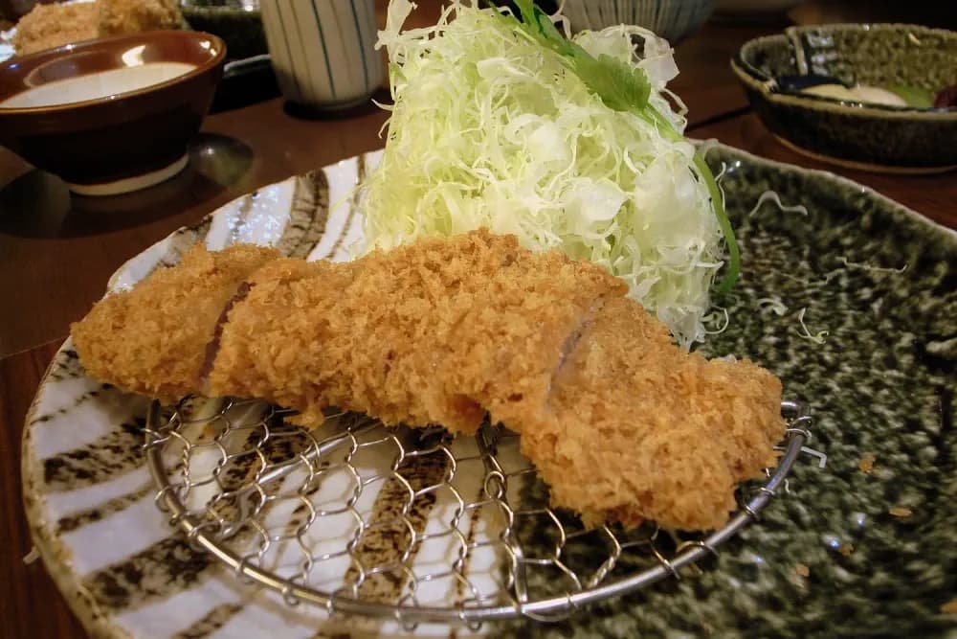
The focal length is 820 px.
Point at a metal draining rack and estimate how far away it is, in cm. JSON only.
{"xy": [409, 517], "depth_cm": 21.2}
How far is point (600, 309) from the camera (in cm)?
23.1
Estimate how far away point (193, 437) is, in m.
0.234
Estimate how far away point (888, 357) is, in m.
0.253
